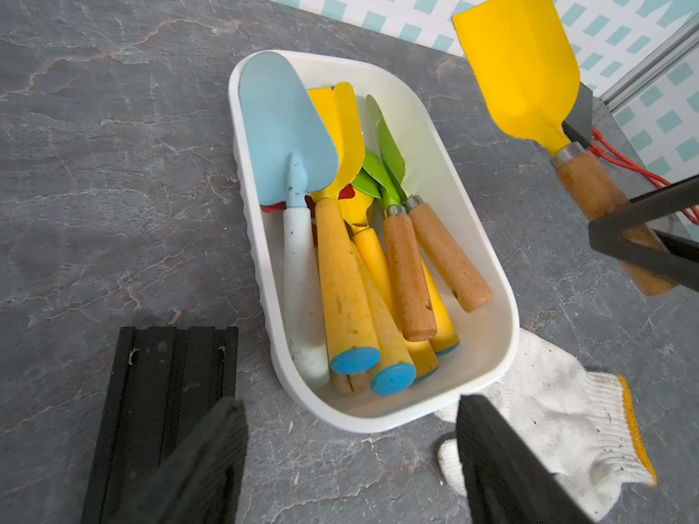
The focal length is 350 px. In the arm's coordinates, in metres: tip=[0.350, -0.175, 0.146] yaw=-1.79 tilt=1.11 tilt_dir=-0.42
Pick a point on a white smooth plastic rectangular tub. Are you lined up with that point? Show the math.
White smooth plastic rectangular tub: at (429, 153)
Going straight down, the gripper lands at: (257, 448)
Error right in the image ≈ 0.102 m
Error up in the image ≈ 0.192 m
Image right, in the arm's axes = (cos(yaw), sin(yaw)) = (cos(-1.79), sin(-1.79)) = (-0.217, -0.976)
Image up, in the arm's axes = (-sin(yaw), cos(yaw)) = (0.976, -0.217)
Move = error right · image right + error up · image up = 0.102 · (-0.217, -0.976) + 0.192 · (0.976, -0.217) = (0.165, -0.141) m
Goal = tip + move = (0.350, -0.175) + (0.165, -0.141) = (0.515, -0.316) m
Distance to move = √(0.165² + (-0.141)²) = 0.217 m
Lined up (within 0.02 m)? 0.217 ≥ 0.02, so no
